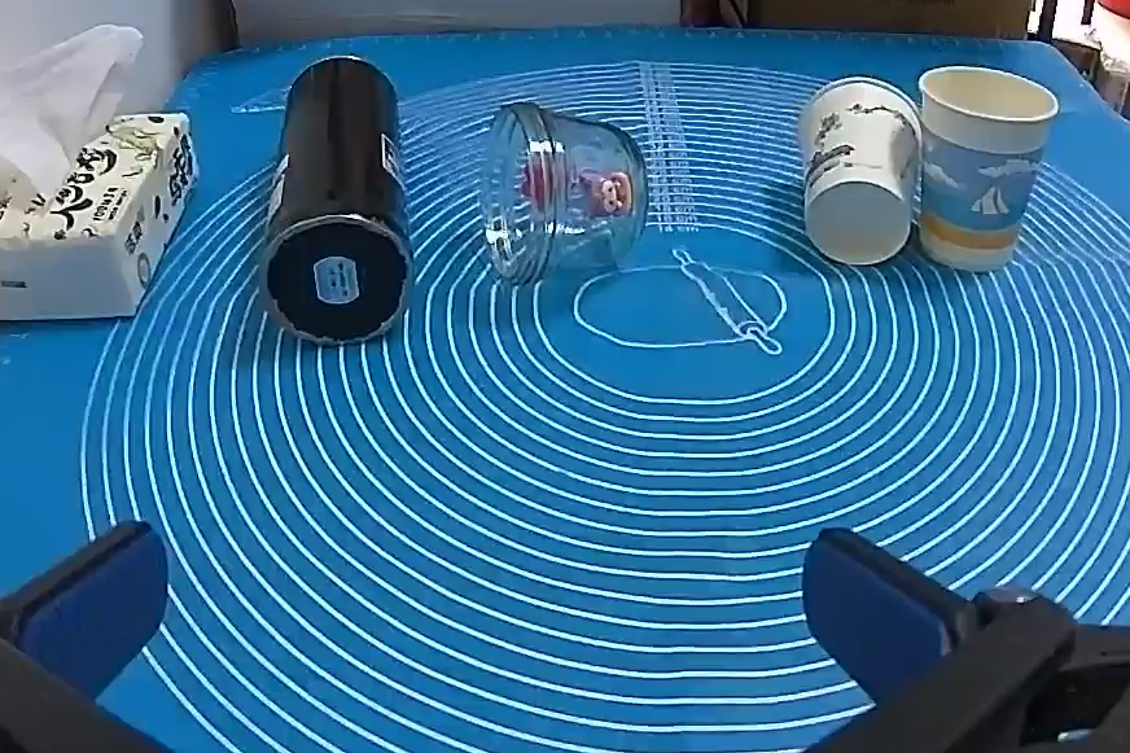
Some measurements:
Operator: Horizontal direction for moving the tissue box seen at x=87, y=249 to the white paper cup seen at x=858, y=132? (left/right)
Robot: right
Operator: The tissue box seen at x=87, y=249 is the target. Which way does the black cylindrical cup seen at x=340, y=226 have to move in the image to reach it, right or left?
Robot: left
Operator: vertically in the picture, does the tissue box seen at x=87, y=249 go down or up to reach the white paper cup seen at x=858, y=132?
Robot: up
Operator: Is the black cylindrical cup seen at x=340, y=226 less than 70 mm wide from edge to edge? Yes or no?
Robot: yes
